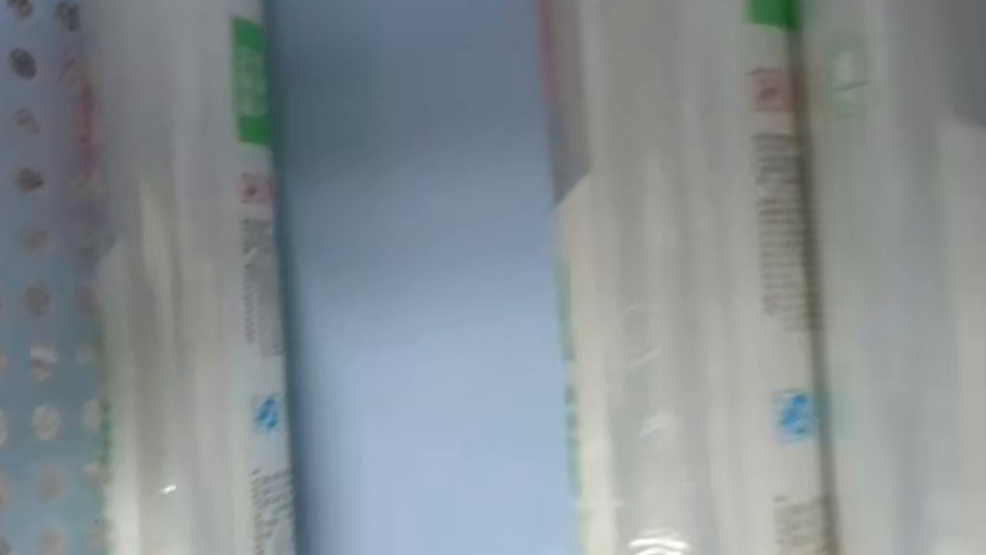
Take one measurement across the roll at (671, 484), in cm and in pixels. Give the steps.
Real size ≈ 4.2 cm
Edges: (579, 491), (822, 475)
Size in pixels = sqrt((822 - 579)^2 + (491 - 475)^2) = 244 px
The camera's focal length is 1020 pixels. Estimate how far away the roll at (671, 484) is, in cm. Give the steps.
Depth = focal length * real size / size in pixels = 1020 * 4.2 / 244 = 17.6 cm
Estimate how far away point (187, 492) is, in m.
0.250
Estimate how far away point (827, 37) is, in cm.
16.8
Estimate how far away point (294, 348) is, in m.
0.275
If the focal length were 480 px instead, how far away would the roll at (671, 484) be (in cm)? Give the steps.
Depth = focal length * real size / size in pixels = 480 * 4.2 / 244 = 8.3 cm
